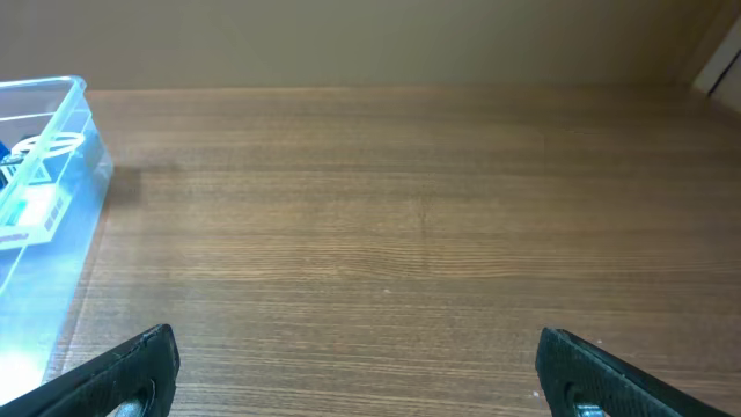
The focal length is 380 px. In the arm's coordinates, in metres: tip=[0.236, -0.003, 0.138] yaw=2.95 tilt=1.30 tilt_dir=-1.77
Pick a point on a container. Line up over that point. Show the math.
Container: pixel (35, 110)
Going straight down, the gripper lands: below the picture
Offset right in the picture ≈ -0.326 m
Offset up in the picture ≈ 0.287 m
Picture right, in the arm's axes = (cos(yaw), sin(yaw)) = (cos(2.95), sin(2.95)) = (-0.982, 0.190)
Picture up, in the arm's axes = (-sin(yaw), cos(yaw)) = (-0.190, -0.982)
Move = offset right × picture right + offset up × picture up = -0.326 × (-0.982, 0.190) + 0.287 × (-0.190, -0.982) = (0.266, -0.344) m
New position = tip + move = (0.236, -0.003) + (0.266, -0.344) = (0.502, -0.347) m
Distance to move = √(0.266² + (-0.344)²) = 0.435 m
Lined up to begin with (within 0.02 m)? 0.435 ≥ 0.02, so no
